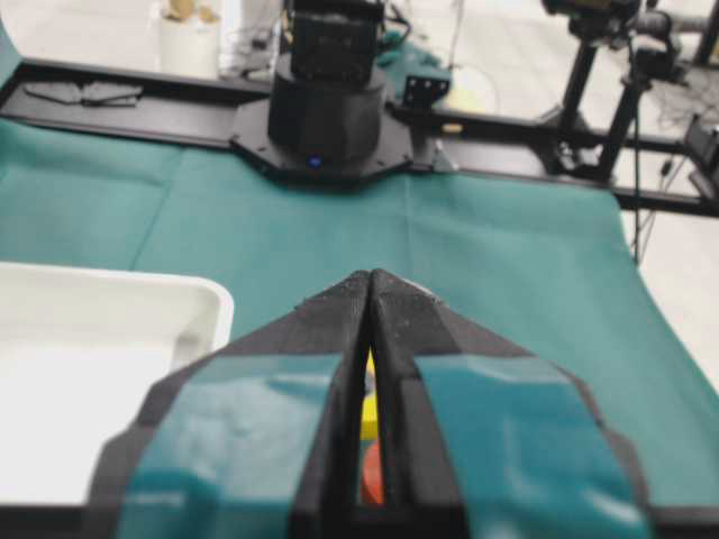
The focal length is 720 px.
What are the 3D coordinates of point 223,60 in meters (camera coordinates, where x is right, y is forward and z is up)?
(-0.526, 3.021, 0.869)

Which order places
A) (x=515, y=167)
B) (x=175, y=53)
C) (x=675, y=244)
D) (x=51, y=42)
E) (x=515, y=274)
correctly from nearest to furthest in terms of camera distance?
(x=515, y=274)
(x=515, y=167)
(x=675, y=244)
(x=175, y=53)
(x=51, y=42)

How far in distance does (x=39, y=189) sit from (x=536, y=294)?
0.479 m

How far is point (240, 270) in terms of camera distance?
0.620 m

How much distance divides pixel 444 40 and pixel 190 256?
3174mm

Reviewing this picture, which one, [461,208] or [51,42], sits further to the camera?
[51,42]

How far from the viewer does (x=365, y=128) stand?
0.805 m

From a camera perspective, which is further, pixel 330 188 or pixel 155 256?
pixel 330 188

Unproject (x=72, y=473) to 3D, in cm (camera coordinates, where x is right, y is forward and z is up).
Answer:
(-3.5, 9.0, -2.6)

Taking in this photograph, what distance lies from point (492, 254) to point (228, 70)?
8.033ft

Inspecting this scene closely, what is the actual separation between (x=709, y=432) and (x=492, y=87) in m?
3.025

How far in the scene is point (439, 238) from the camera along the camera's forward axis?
2.326ft

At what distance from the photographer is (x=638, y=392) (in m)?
0.094

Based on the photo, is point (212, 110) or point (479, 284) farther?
point (212, 110)

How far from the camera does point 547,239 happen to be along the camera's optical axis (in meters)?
0.736

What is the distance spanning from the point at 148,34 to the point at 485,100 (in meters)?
1.695

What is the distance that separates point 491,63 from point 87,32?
1956 mm

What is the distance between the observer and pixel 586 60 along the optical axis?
2.888 feet

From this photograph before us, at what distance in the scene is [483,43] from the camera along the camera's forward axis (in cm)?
389.5

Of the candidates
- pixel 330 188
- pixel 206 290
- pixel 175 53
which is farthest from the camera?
pixel 175 53

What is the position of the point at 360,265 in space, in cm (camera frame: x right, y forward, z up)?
(1.1, 64.9, 0.0)

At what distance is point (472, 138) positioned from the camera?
934 millimetres

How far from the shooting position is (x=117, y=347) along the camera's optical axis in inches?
4.38
